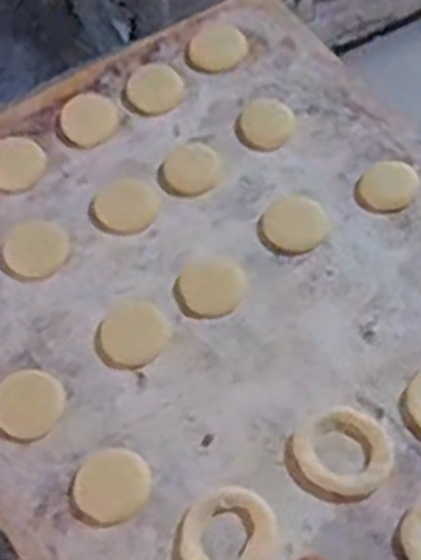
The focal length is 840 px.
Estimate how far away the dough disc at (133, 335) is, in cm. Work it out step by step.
Opposite edges: (95, 334), (171, 334)
True size: about 5.2 cm
Size in pixels = 171 - 95 = 76 px
Distance = focal length * true size / size in pixels = 840 * 5.2 / 76 = 57.5 cm
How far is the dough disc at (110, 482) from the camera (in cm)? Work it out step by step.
Opposite edges: (70, 487), (151, 487)
True size: about 5.2 cm
Size in pixels = 151 - 70 = 81 px
Distance = focal length * true size / size in pixels = 840 * 5.2 / 81 = 53.9 cm
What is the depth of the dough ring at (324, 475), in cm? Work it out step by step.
Opposite edges: (285, 454), (393, 454)
True size: about 6.9 cm
Size in pixels = 393 - 285 = 108 px
Distance = focal length * true size / size in pixels = 840 * 6.9 / 108 = 53.7 cm
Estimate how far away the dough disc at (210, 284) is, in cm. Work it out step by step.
Opposite edges: (173, 288), (246, 288)
True size: about 5.1 cm
Size in pixels = 246 - 173 = 73 px
Distance = focal length * true size / size in pixels = 840 * 5.1 / 73 = 58.7 cm
